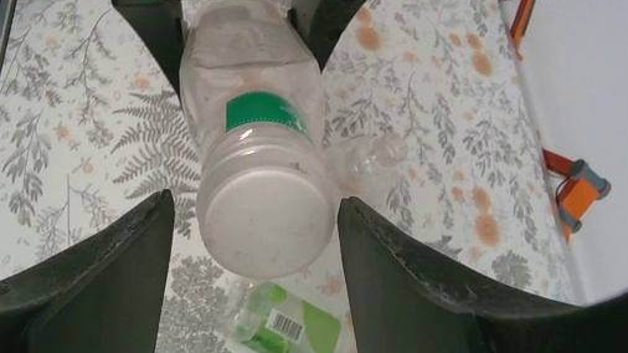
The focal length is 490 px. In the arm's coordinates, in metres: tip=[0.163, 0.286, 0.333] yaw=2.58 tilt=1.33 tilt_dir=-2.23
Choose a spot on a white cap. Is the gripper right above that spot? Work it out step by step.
White cap: at (267, 214)
Going straight down, the gripper lands at: (254, 206)
Offset right in the image ≈ -0.001 m
Offset up in the image ≈ -0.006 m
Image right, in the arm's axes = (cos(yaw), sin(yaw)) = (cos(2.58), sin(2.58)) = (-0.846, 0.533)
Image up, in the arm's axes = (-sin(yaw), cos(yaw)) = (-0.533, -0.846)
Move = offset right × image right + offset up × image up = -0.001 × (-0.846, 0.533) + (-0.006) × (-0.533, -0.846) = (0.004, 0.005) m
Target = tip + move = (0.163, 0.286) + (0.004, 0.005) = (0.167, 0.291) m
Distance to move = √(0.004² + 0.005²) = 0.006 m
Lined up (within 0.02 m)? 0.006 < 0.02, so yes
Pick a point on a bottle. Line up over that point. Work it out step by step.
Bottle: at (251, 77)
Going straight down, the gripper lands at: (254, 206)
Offset right in the image ≈ 0.005 m
Offset up in the image ≈ 0.059 m
Image right, in the arm's axes = (cos(yaw), sin(yaw)) = (cos(2.58), sin(2.58)) = (-0.846, 0.533)
Image up, in the arm's axes = (-sin(yaw), cos(yaw)) = (-0.533, -0.846)
Move = offset right × image right + offset up × image up = 0.005 × (-0.846, 0.533) + 0.059 × (-0.533, -0.846) = (-0.036, -0.047) m
Target = tip + move = (0.163, 0.286) + (-0.036, -0.047) = (0.127, 0.239) m
Distance to move = √((-0.036)² + (-0.047)²) = 0.059 m
Already lined up (within 0.02 m)? 0.059 ≥ 0.02, so no
